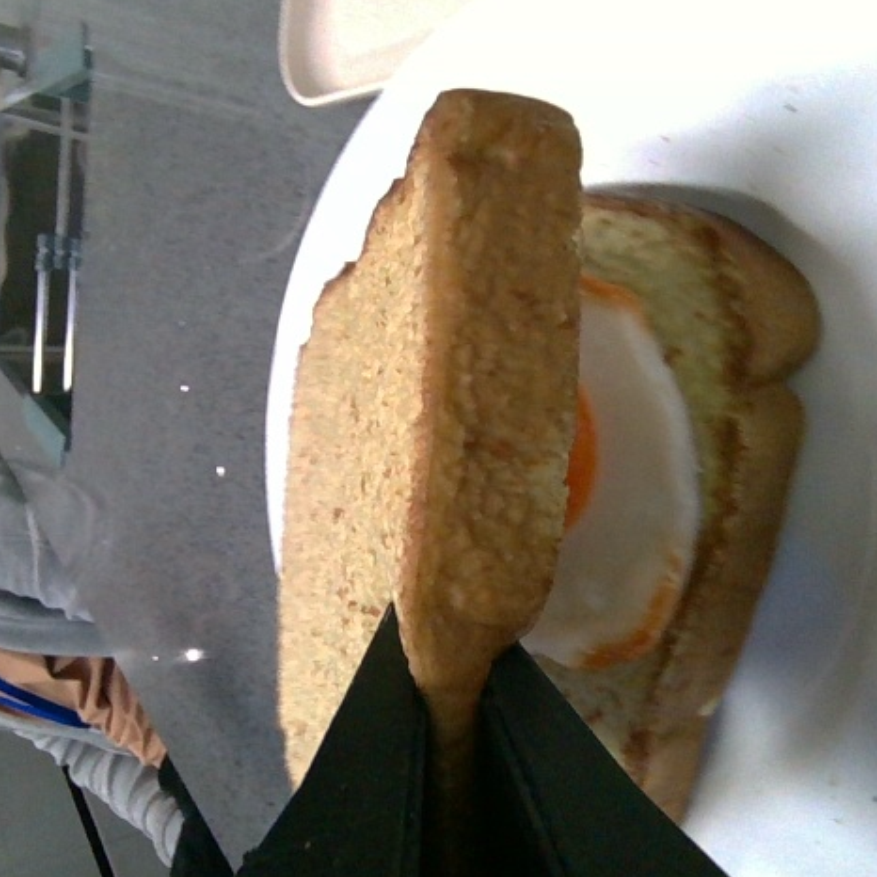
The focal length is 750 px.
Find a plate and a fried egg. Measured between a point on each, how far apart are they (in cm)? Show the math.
Plate: pixel (781, 106), depth ~ 12.4 cm
Fried egg: pixel (631, 477), depth ~ 13.2 cm
Difference across the image ~ 6.6 cm
Depth difference = 13.2 - 12.4 = 0.8 cm
Total distance = sqrt(difference across the image**2 + depth difference**2) = sqrt(6.6**2 + 0.8**2) = 6.6 cm
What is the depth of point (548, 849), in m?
0.060
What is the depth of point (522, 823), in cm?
6.5
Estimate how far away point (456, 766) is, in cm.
7.8
